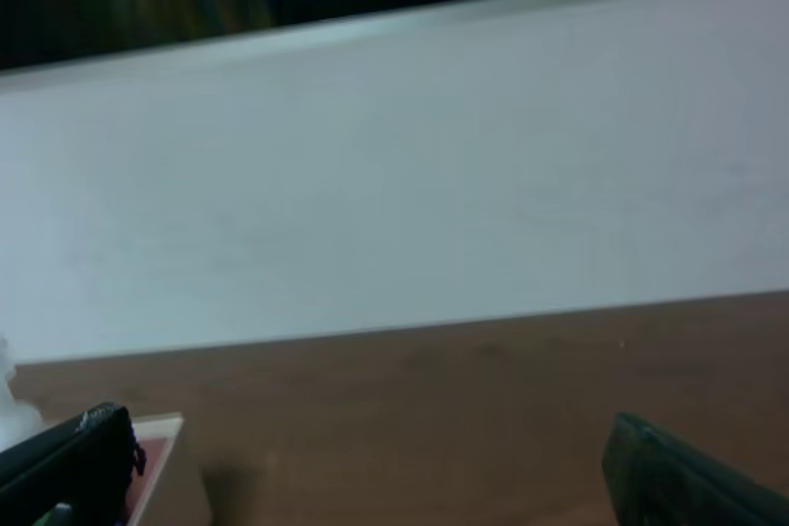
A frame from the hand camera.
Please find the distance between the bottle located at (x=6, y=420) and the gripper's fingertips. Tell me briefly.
I estimate 30.0 cm.
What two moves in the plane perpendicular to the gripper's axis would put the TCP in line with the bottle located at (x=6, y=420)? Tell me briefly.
Shift 21.7 cm left and 13.5 cm down.
